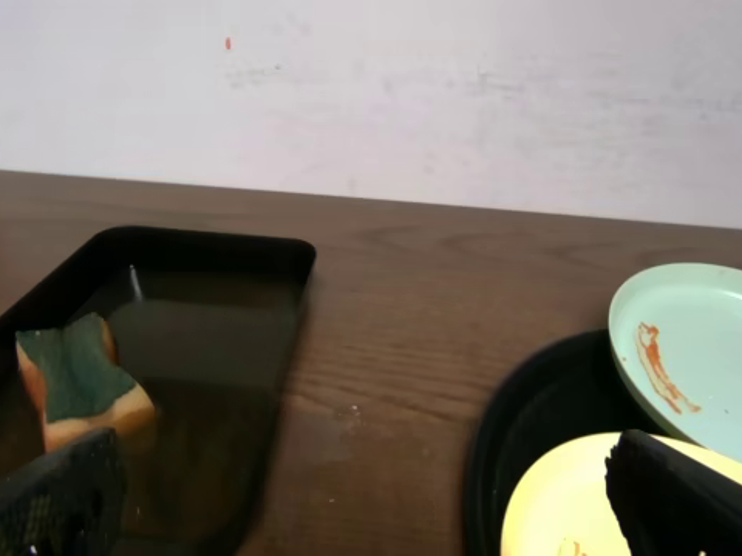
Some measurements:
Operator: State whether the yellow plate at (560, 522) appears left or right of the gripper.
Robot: right
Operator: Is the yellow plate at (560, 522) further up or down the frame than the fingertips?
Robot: down
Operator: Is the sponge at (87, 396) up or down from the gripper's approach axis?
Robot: down
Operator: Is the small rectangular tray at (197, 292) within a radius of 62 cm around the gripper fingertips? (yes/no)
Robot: yes
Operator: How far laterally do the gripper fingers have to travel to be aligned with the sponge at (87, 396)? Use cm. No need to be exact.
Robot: 16 left
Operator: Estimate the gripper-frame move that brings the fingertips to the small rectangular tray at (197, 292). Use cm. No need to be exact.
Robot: 14 left, 12 down, 30 forward
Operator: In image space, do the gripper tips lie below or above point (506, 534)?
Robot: above
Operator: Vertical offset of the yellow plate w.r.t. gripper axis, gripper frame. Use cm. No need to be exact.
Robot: 15 down
